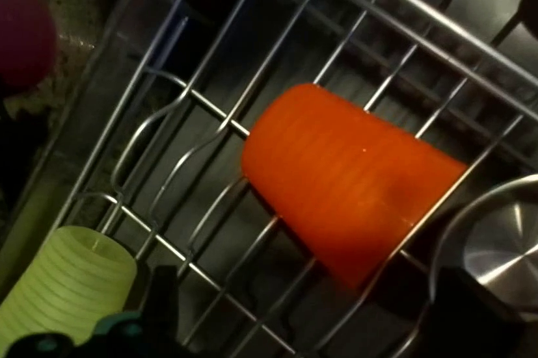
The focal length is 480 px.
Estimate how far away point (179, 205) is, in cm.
32.2
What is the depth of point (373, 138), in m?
0.20
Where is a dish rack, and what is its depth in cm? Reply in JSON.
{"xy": [324, 320], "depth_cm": 29.9}
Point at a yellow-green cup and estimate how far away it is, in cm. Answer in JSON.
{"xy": [70, 290], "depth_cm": 28.0}
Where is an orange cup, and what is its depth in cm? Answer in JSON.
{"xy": [350, 179], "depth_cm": 19.9}
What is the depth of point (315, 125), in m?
0.21
